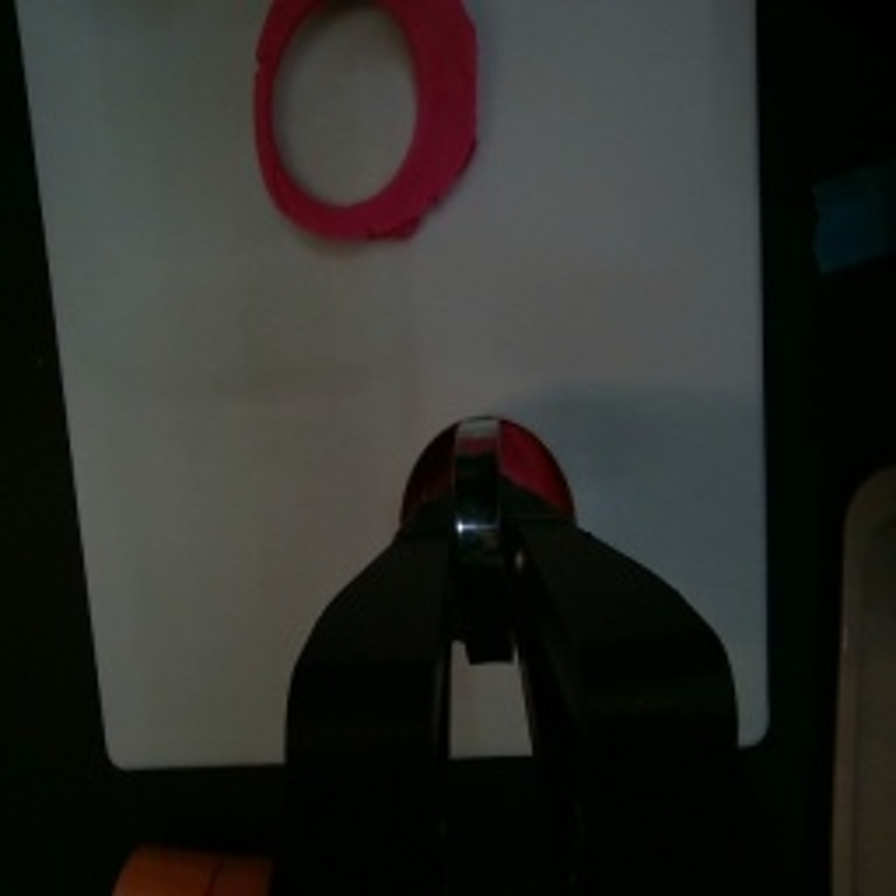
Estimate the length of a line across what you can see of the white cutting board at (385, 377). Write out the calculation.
Actual size ~ 26.9 cm
Edge pixels: (65, 384), (758, 369)
Apparent size = sqrt((758 - 65)**2 + (384 - 369)**2) = 693 px
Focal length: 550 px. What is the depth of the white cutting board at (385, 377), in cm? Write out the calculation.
Distance from the camera = focal length * actual size / apparent size = 550 * 26.9 / 693 = 21.3 cm
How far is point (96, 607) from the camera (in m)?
0.231
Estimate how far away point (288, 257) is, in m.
0.209
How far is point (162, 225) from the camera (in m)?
0.213
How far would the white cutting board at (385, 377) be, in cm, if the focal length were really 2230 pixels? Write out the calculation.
Distance from the camera = focal length * actual size / apparent size = 2230 * 26.9 / 693 = 86.6 cm
